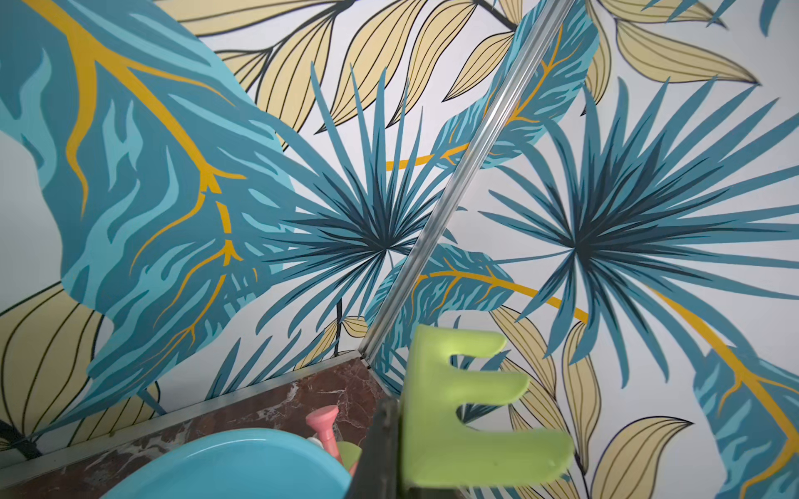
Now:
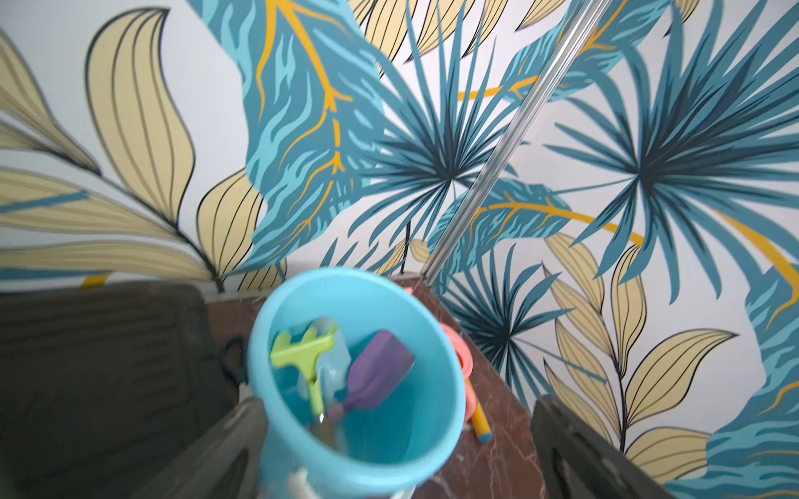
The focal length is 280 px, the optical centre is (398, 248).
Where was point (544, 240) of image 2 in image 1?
[489, 314]
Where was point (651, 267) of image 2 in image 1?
[598, 347]
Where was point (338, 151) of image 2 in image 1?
[230, 239]
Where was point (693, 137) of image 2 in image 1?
[619, 213]
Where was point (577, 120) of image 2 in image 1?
[510, 189]
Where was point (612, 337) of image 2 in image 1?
[569, 426]
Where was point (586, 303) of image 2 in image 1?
[539, 386]
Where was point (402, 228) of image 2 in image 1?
[332, 308]
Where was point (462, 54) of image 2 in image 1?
[387, 123]
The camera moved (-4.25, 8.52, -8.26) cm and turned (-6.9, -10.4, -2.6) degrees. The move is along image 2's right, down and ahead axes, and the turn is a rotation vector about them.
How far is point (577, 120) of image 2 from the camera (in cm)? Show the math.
Same point in image 1: (510, 189)
Lens distortion: small, but non-square pixels can throw off triangulation
Depth by eye ≈ 57.8 cm
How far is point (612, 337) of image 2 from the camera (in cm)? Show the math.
Same point in image 1: (569, 426)
Lens distortion: small, but non-square pixels can throw off triangulation
Depth by eye ≈ 53.5 cm
